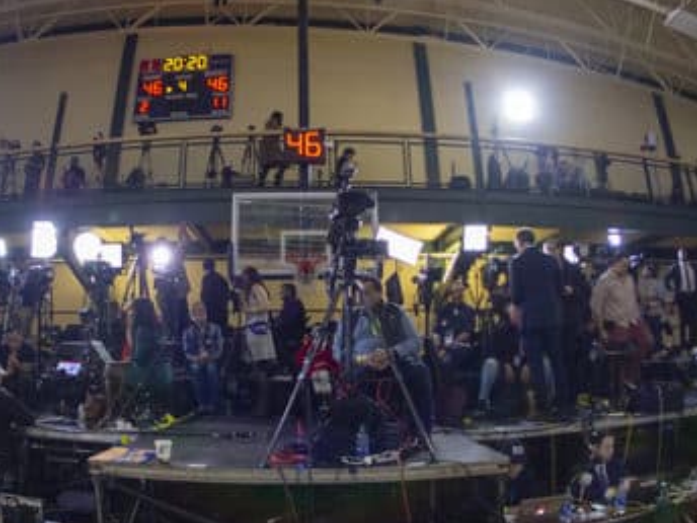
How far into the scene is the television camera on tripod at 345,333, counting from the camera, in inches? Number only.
178.8
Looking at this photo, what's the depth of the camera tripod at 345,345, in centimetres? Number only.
453.6
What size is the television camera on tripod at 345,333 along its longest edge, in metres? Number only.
1.807
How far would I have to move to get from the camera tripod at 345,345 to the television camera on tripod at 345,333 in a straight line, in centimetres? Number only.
8.0
